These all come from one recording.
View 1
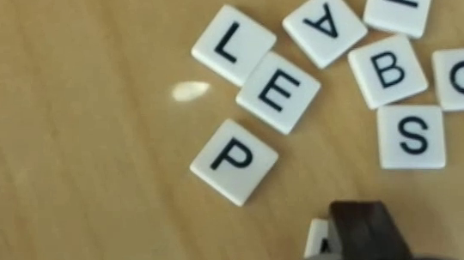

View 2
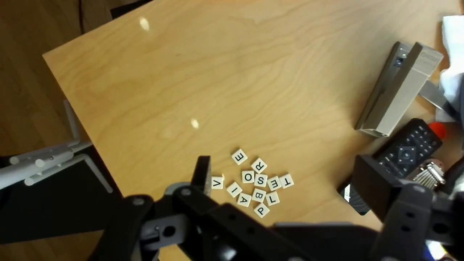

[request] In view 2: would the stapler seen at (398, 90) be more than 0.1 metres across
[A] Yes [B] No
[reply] B
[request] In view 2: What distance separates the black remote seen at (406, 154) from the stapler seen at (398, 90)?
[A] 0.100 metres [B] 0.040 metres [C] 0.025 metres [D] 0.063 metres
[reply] A
